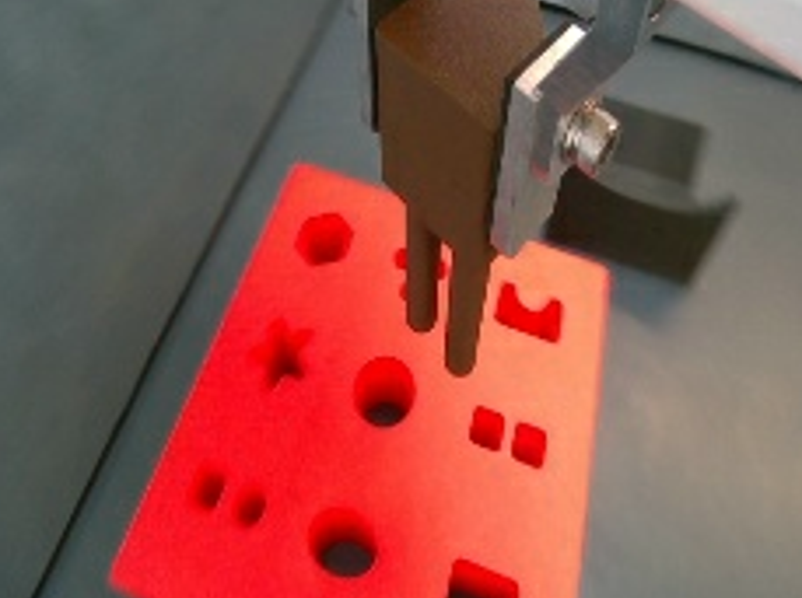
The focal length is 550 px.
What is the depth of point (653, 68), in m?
0.546
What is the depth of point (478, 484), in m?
0.303
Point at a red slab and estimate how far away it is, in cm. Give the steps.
Position in the image: (471, 501)
Edge pixels: (197, 388), (581, 518)
Size in pixels = √((581 − 197)² + (518 − 388)²) = 405 px
Real size ≈ 22.6 cm
Depth = focal length × real size / size in pixels = 550 × 22.6 / 405 = 30.7 cm
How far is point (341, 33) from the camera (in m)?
0.552
